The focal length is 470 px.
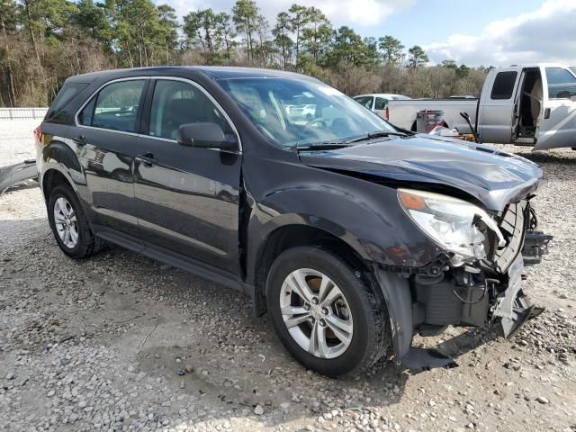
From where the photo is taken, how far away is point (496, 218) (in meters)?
2.68

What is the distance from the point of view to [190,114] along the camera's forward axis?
347 cm

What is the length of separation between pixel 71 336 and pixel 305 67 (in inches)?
2350

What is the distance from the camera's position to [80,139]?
171 inches

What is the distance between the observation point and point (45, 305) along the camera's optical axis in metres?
3.93

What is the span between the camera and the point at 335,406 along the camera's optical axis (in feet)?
8.61

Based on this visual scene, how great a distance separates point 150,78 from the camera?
12.4 ft

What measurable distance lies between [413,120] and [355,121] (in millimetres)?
8678

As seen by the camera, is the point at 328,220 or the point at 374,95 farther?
the point at 374,95

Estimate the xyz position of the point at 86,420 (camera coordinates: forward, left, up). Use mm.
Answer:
(2547, 1093, -1112)

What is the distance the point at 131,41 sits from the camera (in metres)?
56.6

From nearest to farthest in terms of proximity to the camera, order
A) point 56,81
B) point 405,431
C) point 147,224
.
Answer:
point 405,431 < point 147,224 < point 56,81

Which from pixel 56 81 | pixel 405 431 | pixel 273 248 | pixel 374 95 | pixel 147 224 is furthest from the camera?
pixel 56 81

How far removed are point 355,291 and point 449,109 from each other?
10015mm

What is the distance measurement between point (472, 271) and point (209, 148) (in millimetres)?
1801

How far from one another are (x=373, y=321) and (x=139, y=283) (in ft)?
8.44

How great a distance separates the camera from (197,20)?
211 ft

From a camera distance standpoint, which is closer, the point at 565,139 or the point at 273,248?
the point at 273,248

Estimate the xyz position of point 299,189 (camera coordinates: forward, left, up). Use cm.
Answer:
(272, -7, 15)

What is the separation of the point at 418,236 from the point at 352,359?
83 cm

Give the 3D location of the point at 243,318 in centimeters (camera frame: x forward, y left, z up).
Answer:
(362, 34, -79)

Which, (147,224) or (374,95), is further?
(374,95)

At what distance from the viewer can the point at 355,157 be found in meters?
2.74
